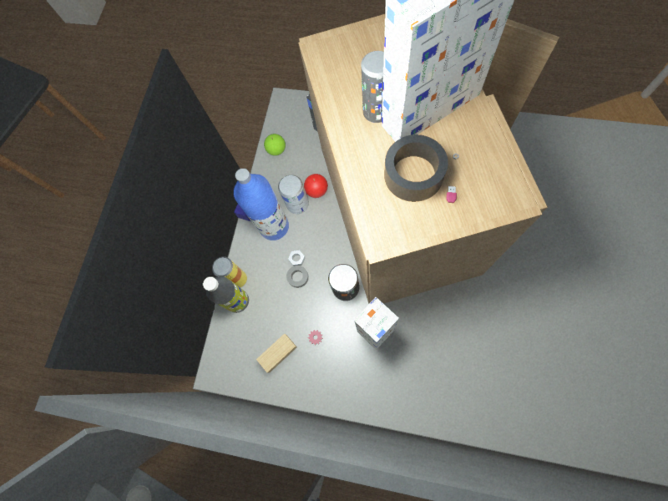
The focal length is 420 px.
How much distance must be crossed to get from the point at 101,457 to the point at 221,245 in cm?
93.3

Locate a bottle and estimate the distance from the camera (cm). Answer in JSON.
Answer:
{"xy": [260, 204], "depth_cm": 98.4}

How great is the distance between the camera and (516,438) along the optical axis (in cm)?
99.7

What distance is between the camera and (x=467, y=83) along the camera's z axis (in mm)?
738

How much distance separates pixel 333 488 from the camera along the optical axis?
1.711 metres

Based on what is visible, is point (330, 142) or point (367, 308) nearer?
point (330, 142)

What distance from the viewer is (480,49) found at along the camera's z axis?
0.670 meters

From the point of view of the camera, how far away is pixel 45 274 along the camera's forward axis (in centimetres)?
211.3

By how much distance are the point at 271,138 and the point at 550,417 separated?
1025 millimetres

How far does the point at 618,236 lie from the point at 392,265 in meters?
0.737

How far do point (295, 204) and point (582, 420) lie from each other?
88.0 cm

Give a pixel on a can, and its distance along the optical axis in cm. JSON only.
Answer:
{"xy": [344, 282], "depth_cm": 103.5}

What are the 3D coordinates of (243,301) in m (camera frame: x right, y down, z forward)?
(-0.237, 0.132, 1.108)

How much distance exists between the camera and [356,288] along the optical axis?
3.510ft

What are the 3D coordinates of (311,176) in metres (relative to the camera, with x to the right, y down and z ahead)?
(-0.064, -0.207, 1.188)

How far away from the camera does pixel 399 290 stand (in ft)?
3.313

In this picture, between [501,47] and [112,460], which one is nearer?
[501,47]

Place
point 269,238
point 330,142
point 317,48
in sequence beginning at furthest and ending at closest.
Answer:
point 269,238
point 317,48
point 330,142

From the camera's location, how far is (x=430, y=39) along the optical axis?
0.571 m
